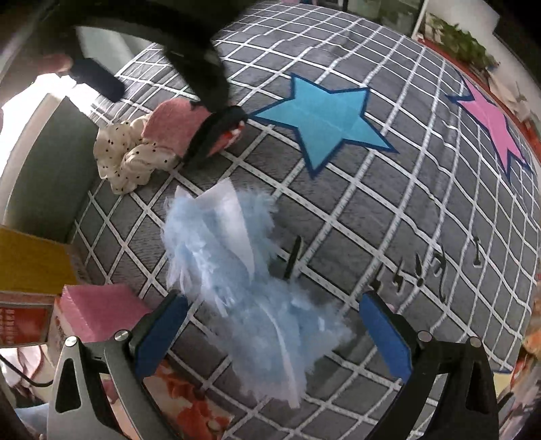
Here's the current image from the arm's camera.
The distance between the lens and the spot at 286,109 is 0.17 metres.
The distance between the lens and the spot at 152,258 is 0.15 metres.
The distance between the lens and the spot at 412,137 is 0.16 metres.
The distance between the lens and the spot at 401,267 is 0.13 metres.
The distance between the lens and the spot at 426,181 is 0.15 metres.
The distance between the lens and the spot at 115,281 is 0.15 metres.
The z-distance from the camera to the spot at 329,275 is 0.14 metres.
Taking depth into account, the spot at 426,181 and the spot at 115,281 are 0.30 metres apart.
